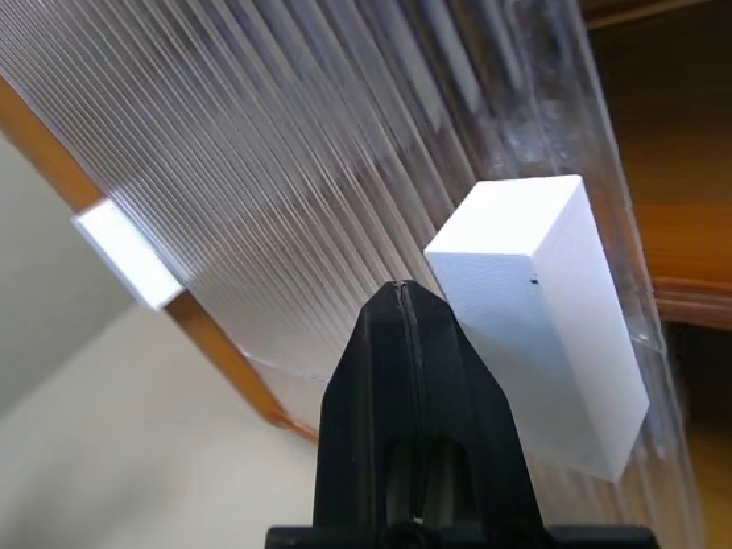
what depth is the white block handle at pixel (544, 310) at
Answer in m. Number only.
0.077
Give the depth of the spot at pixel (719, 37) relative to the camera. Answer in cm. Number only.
9.5
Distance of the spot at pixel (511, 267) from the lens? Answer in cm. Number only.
7.7
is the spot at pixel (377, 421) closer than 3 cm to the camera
No
